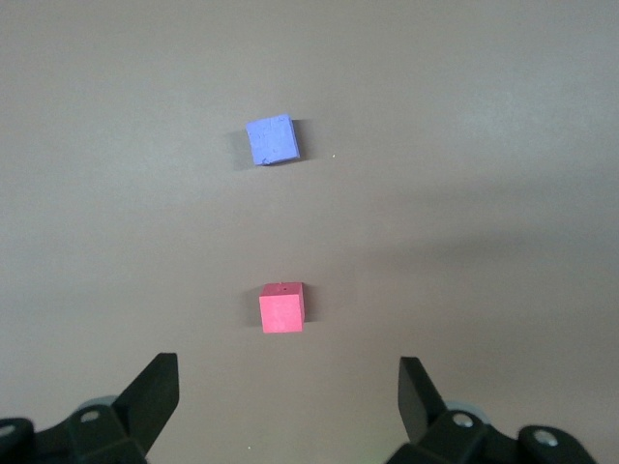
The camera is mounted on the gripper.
* **the red-pink cube depth (from camera):** 55.8 cm.
* **the red-pink cube real width:** 6.6 cm.
